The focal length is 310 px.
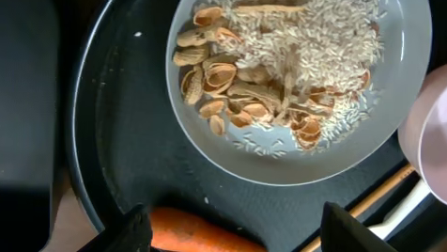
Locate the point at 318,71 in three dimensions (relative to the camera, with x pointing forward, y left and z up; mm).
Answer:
(201, -64, 36)

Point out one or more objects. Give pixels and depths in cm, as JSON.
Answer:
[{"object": "carrot", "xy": [209, 241], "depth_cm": 25.0}, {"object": "round black tray", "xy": [92, 63], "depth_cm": 19.0}, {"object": "white plate", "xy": [412, 45], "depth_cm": 21.3}]

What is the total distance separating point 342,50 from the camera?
0.666ft

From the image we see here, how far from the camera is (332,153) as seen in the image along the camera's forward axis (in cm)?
25.0

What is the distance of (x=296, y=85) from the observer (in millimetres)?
201

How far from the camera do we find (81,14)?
19.4 centimetres

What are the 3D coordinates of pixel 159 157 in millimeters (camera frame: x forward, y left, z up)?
(240, 49, -24)

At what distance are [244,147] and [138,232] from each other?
162 mm

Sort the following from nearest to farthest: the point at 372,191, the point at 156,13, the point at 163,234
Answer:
the point at 156,13 → the point at 163,234 → the point at 372,191

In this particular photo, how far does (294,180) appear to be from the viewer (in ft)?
0.799

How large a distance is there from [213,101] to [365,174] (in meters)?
0.159

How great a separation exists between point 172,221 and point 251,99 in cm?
11.2

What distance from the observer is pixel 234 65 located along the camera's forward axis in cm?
20.0

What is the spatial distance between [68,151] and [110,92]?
47 millimetres

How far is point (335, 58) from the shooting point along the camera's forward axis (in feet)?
0.664

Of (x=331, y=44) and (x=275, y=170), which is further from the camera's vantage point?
(x=275, y=170)

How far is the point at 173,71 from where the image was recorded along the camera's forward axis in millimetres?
200

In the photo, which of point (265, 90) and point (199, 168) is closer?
point (265, 90)
